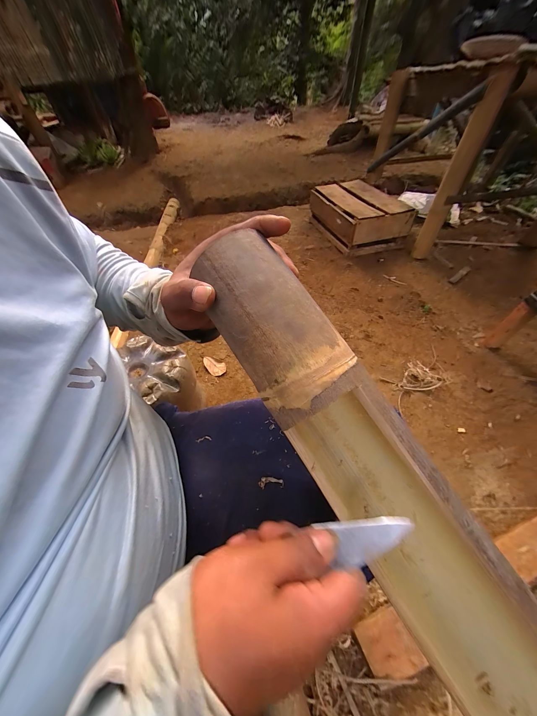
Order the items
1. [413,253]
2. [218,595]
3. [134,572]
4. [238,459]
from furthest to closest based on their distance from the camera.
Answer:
[413,253]
[238,459]
[134,572]
[218,595]

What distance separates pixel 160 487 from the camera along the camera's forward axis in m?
0.229

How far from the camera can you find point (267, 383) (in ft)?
0.577

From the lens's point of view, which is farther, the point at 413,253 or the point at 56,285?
the point at 413,253

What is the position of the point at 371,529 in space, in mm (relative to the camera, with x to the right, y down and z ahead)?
(72, 120, 167)

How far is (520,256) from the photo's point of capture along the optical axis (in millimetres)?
1327

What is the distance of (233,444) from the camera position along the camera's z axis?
259 mm

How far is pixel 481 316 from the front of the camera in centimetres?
105.2

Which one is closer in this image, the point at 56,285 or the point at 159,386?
the point at 56,285

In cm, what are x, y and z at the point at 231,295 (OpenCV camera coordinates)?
(-2.7, -4.7, 18.0)

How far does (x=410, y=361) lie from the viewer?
82.6 centimetres

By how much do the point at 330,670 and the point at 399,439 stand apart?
61.2 cm

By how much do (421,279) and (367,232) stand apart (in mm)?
369

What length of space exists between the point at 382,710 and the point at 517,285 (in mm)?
1509

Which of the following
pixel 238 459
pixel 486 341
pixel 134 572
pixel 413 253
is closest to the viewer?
pixel 134 572

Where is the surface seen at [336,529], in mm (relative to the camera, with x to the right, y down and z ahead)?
(49, 124, 172)

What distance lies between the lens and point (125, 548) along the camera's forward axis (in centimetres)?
17.8

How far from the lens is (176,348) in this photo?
2.085 feet

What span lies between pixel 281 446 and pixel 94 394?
163 mm

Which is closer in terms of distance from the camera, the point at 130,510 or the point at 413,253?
the point at 130,510

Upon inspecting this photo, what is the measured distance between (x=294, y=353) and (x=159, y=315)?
0.164 m

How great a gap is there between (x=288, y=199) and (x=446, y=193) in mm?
1409

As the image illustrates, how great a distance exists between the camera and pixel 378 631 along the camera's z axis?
0.454 meters
